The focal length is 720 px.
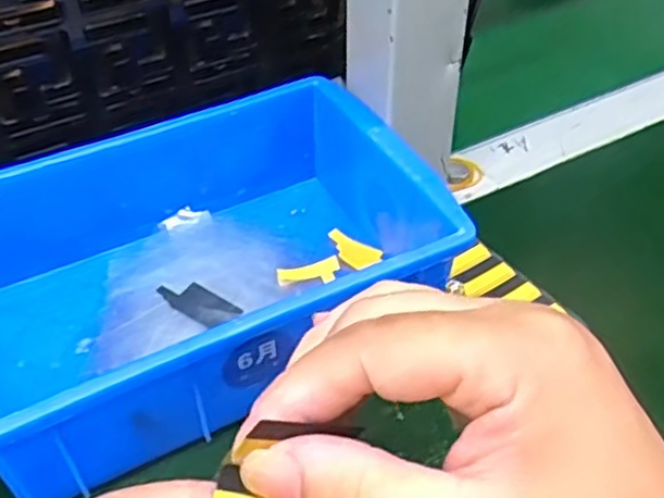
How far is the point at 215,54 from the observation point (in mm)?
363

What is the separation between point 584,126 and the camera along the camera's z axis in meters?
0.45

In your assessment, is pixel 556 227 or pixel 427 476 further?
pixel 556 227

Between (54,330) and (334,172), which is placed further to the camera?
(334,172)

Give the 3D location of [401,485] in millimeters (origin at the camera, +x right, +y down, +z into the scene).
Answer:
(15, 50, 151)

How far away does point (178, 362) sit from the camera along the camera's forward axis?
0.797 ft

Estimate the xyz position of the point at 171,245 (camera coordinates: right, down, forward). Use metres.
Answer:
(-0.077, -0.002, 0.347)

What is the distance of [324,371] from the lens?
0.526 ft

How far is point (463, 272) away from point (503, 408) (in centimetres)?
21.3

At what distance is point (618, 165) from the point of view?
0.41 metres

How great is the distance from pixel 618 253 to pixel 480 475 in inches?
8.95

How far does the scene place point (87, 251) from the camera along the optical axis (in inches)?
13.63

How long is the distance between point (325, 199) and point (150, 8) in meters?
0.13

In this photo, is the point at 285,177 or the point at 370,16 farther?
the point at 285,177

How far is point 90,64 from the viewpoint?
1.098 ft

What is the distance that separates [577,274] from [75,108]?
0.25m

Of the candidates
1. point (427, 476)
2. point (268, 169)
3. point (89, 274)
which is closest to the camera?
point (427, 476)

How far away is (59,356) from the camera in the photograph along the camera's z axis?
12.23 inches

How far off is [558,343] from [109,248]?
25.1 cm

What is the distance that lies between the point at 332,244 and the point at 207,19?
0.409ft

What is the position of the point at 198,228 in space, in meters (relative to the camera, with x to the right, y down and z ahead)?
(-0.066, -0.010, 0.357)

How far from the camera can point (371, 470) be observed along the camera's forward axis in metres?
0.15

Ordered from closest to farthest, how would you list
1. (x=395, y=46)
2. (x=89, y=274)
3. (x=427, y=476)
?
(x=427, y=476) → (x=395, y=46) → (x=89, y=274)
